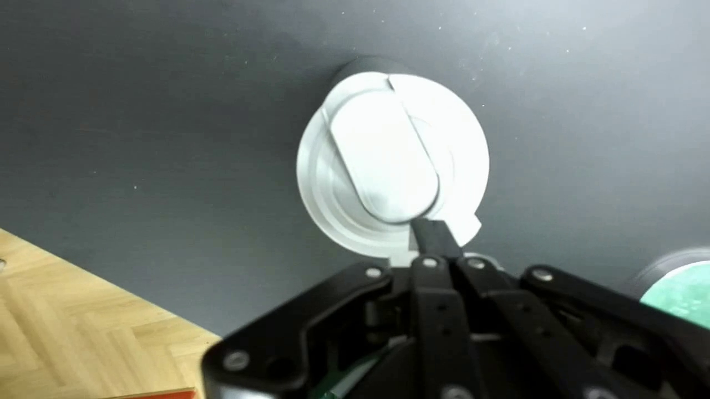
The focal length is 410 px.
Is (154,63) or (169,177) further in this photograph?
(169,177)

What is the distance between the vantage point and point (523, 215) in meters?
0.45

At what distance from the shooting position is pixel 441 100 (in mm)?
186

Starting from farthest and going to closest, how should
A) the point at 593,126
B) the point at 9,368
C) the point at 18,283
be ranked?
the point at 9,368 → the point at 18,283 → the point at 593,126

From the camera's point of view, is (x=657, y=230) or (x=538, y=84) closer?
(x=538, y=84)

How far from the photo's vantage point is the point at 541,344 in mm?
85

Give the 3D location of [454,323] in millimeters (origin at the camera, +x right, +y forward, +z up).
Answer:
(22, 92, -28)

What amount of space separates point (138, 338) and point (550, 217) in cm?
143.0

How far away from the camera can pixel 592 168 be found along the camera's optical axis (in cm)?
43.2

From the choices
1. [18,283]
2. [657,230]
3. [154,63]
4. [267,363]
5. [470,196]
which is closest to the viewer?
[267,363]

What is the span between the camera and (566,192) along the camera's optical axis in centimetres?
44.2

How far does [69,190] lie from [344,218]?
389 mm

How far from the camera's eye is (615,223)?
17.92 inches

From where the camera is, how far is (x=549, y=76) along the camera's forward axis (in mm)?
399

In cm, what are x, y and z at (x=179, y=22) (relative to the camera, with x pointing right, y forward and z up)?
(-16.5, 37.9, 16.7)

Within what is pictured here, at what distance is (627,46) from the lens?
1.281 ft

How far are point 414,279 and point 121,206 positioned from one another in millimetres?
426

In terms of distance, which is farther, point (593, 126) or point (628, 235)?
point (628, 235)

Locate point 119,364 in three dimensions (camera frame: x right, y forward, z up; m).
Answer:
(-0.843, 1.445, -0.579)

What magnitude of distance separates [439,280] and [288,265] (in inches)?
14.63

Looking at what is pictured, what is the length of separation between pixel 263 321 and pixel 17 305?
1.70 meters

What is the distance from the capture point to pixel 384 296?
0.393ft

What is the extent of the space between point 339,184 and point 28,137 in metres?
0.40
